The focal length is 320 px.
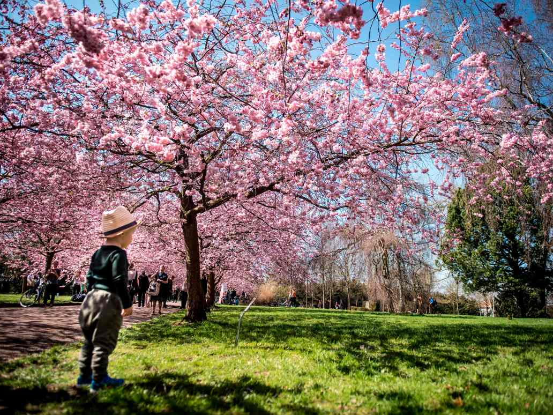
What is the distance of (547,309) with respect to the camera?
85.1 ft

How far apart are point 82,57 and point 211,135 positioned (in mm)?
3291

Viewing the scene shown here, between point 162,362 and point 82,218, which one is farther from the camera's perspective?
point 82,218

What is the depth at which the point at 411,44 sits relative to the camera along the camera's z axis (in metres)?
6.26

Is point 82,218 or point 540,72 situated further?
point 82,218

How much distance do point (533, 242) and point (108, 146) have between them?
92.0 ft

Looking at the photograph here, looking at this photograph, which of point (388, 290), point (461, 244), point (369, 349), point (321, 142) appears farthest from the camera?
point (461, 244)

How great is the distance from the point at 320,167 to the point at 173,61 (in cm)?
412

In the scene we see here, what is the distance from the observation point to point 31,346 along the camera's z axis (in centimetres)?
545

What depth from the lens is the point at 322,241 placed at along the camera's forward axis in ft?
66.7

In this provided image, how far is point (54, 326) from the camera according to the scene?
25.7 feet

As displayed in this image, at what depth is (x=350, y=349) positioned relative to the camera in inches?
219

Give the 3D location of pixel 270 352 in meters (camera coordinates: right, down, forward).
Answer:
(-0.10, 2.36, 5.26)

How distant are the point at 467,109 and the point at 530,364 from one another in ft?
16.8

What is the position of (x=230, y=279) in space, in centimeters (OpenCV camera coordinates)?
(-424, 656, 2969)

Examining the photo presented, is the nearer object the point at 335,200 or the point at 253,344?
the point at 253,344

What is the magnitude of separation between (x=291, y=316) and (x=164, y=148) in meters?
10.5

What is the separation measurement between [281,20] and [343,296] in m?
46.7

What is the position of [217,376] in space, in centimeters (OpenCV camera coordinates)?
(-69, 200, 384)

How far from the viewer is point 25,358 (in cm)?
438

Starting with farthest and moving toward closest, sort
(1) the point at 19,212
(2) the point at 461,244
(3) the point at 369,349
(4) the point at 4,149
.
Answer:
(2) the point at 461,244 > (1) the point at 19,212 > (4) the point at 4,149 > (3) the point at 369,349

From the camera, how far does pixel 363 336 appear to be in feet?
23.4

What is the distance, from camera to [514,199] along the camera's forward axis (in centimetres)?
1032
